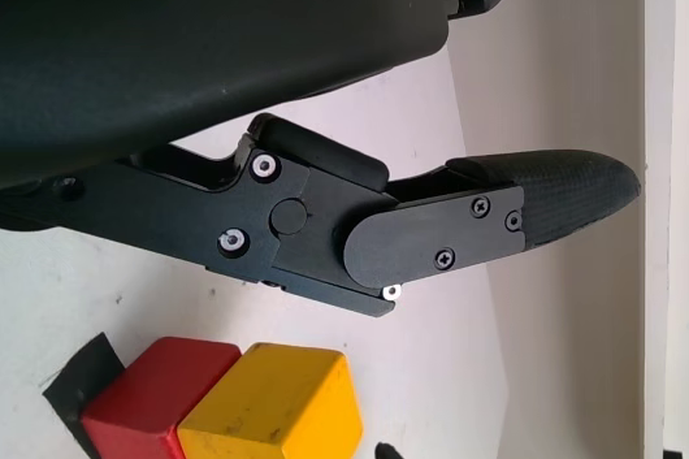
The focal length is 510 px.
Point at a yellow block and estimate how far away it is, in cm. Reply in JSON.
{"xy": [280, 418], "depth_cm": 16.1}
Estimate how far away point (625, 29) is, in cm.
49.1
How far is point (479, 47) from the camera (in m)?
0.549
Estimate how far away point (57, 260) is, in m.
0.178
